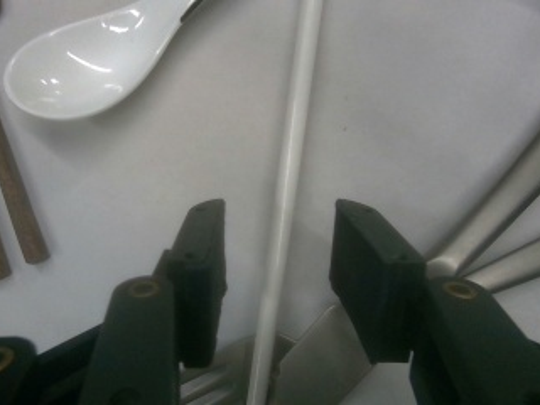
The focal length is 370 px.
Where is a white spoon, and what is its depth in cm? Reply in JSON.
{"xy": [91, 68], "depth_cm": 13.8}
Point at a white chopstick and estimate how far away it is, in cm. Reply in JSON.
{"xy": [286, 194], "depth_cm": 13.3}
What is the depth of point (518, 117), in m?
0.127
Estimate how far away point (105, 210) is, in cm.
14.1
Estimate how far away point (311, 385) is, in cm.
11.3
